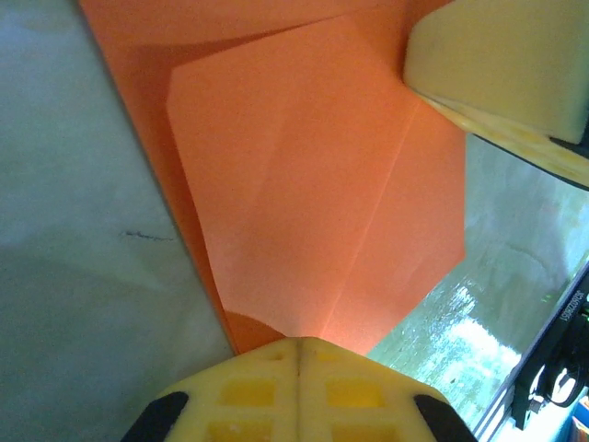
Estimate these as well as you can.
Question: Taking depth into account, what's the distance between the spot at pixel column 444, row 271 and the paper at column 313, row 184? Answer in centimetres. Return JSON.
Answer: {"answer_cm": 8.3}

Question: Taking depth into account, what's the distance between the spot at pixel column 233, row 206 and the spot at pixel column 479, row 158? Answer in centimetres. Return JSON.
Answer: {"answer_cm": 10.4}

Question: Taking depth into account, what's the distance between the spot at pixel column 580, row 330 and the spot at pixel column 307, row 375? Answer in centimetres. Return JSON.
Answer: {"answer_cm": 34.9}

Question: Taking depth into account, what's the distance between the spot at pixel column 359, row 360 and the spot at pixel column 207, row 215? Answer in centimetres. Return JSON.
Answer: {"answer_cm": 4.3}

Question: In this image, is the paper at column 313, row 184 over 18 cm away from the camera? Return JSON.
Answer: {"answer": false}

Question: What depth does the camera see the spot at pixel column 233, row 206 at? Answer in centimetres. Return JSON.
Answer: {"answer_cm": 7.0}

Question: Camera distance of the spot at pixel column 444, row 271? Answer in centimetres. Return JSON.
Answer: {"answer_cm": 14.0}

